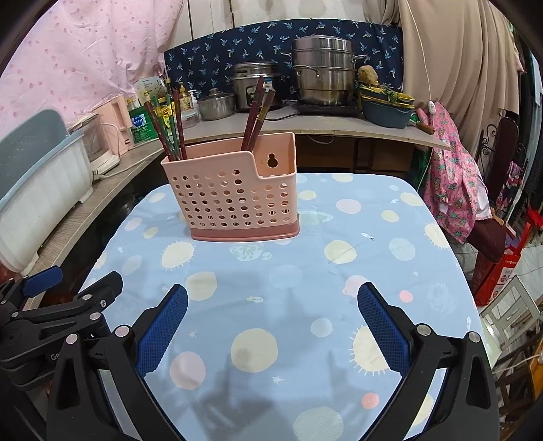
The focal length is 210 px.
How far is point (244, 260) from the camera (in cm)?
29.9
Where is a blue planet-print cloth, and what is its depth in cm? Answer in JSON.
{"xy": [272, 352], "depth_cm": 19.9}
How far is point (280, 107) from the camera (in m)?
0.936
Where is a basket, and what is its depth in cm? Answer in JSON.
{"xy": [232, 195], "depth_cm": 27.7}
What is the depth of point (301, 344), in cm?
20.3
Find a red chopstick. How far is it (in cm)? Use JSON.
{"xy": [257, 98], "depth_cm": 24.1}
